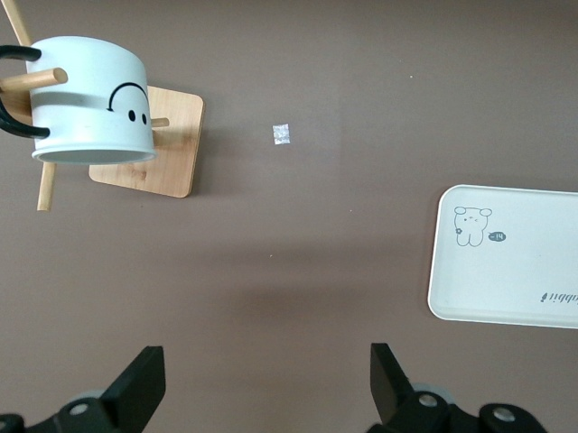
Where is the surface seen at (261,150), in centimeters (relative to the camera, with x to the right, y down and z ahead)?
(-4.8, -11.1, 55.2)

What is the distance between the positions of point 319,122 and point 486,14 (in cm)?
29.7

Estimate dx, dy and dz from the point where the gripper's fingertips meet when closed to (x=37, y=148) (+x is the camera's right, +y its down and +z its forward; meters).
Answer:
(-0.189, -0.119, 0.107)

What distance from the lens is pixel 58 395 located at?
602 millimetres

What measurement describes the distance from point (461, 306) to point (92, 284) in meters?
0.611

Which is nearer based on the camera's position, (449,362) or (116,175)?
(116,175)

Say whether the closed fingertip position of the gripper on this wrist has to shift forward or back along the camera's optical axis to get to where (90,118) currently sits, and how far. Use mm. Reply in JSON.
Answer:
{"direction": "forward", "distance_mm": 103}

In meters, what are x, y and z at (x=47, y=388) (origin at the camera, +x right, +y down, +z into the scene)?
(-0.423, 0.291, 0.601)

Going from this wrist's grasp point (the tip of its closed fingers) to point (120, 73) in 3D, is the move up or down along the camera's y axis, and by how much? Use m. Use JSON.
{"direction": "up", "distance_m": 0.181}

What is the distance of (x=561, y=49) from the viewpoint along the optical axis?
52.8 cm

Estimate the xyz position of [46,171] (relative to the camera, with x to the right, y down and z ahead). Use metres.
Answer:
(-0.226, -0.045, 0.319)

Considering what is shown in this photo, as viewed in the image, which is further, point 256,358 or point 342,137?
point 256,358

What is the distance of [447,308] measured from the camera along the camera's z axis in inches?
22.44

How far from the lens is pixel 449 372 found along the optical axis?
0.586 meters

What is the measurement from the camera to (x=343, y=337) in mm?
582

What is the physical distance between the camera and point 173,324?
58.5cm

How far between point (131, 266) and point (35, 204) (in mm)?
185

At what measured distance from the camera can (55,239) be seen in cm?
57.3

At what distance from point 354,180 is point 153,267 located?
0.357 meters

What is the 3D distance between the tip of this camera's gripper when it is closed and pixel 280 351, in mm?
451

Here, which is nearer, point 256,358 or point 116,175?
point 116,175

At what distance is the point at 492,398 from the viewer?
58.9 cm

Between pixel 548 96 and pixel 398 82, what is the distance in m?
0.233

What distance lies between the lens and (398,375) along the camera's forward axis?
0.119m

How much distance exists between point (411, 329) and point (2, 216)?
2.298ft
